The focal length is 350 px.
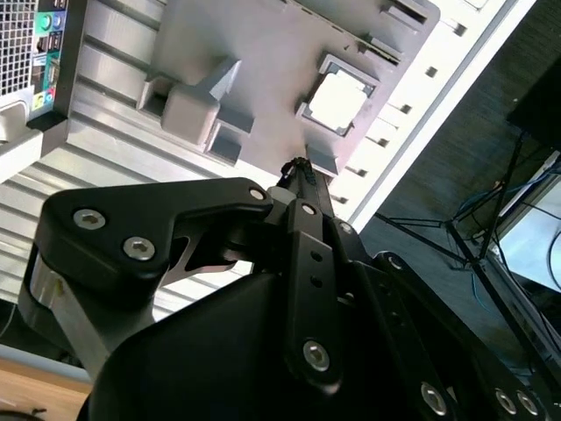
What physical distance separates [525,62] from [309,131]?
3.610 ft

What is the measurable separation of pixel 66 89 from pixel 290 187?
0.949 ft

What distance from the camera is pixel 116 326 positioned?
0.070 m

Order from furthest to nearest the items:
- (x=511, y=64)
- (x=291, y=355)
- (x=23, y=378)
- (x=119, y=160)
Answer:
1. (x=511, y=64)
2. (x=23, y=378)
3. (x=119, y=160)
4. (x=291, y=355)

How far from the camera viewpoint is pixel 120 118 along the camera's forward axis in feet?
1.185

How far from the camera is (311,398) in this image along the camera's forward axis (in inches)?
2.42

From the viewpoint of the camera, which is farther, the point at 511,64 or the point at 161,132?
the point at 511,64

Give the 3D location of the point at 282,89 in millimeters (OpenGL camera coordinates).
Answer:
(3, 114, -333)

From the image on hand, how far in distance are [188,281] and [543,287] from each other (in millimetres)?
1646

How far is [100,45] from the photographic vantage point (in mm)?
326

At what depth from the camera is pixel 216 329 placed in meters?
0.069

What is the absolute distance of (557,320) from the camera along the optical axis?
1.606m

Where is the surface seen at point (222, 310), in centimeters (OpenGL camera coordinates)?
(-1.2, -2.2, -7.4)

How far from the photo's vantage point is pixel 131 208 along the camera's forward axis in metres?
0.086

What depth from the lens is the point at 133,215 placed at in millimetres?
84

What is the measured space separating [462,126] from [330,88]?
107.1cm

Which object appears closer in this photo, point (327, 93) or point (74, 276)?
point (74, 276)

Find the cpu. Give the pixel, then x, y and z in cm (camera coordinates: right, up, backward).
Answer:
[337, 100], at (5.4, 9.9, -32.1)
